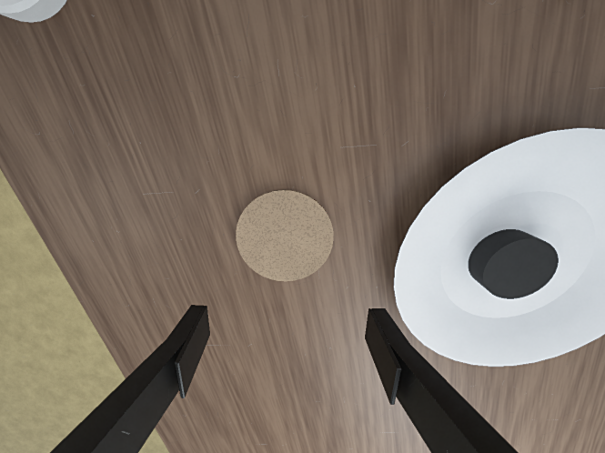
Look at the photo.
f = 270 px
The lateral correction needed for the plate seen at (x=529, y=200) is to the right.
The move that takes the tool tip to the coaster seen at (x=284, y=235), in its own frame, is 0.3 cm to the left, 0.7 cm up and 11.8 cm forward.
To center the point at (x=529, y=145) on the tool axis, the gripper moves 17.1 cm to the right and 8.3 cm up.
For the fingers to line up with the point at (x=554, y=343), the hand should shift 25.6 cm to the right.
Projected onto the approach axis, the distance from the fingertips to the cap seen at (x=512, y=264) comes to 9.2 cm.
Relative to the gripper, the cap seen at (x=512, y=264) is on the right.
